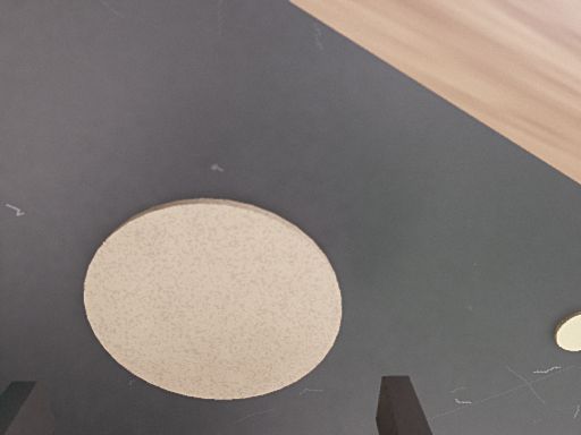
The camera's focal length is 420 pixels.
The tool-frame vertical offset from the gripper line to the coaster located at <212, 299> comes out to eleven millimetres up.
The separation between the fingertips and the point at <314, 177> measures eighty-one millimetres.
The arm's lateral step to align the jaws with the coaster located at <212, 299> is five millimetres to the left.
